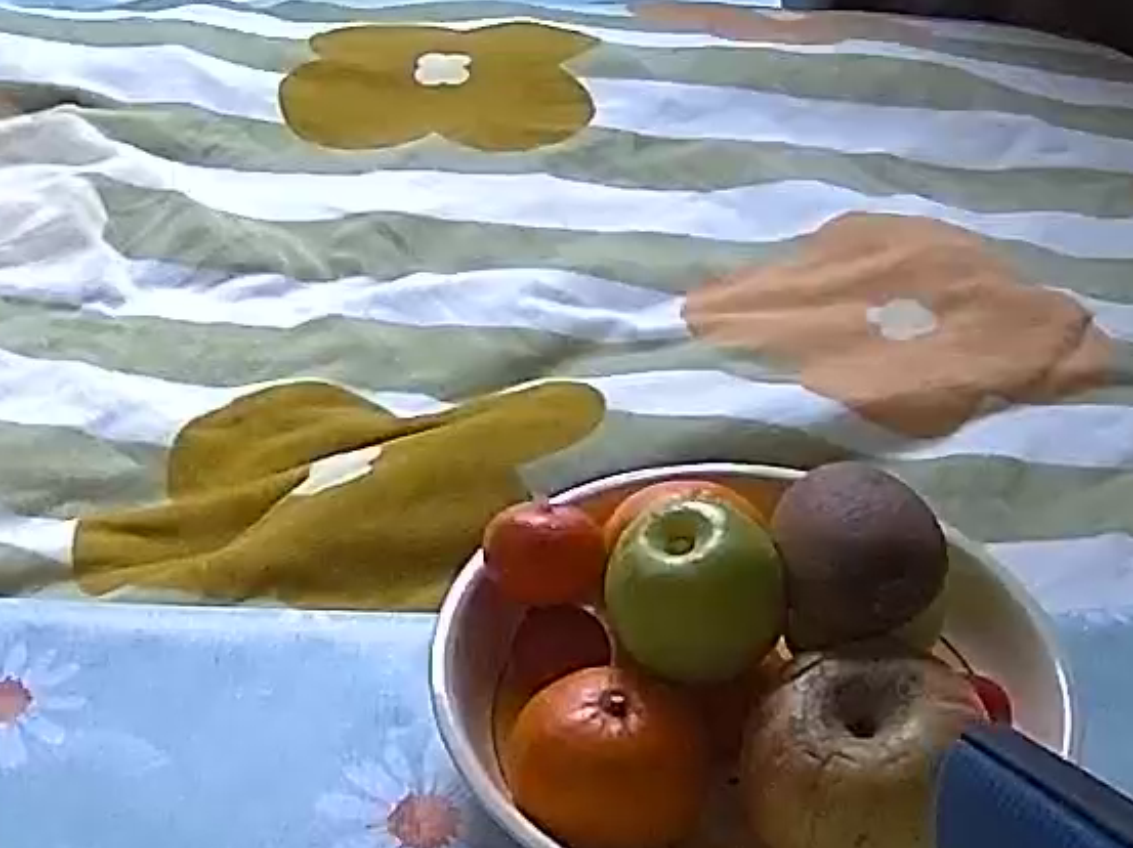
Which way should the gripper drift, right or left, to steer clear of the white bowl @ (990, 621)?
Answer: left
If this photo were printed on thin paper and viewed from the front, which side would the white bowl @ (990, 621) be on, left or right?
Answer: right
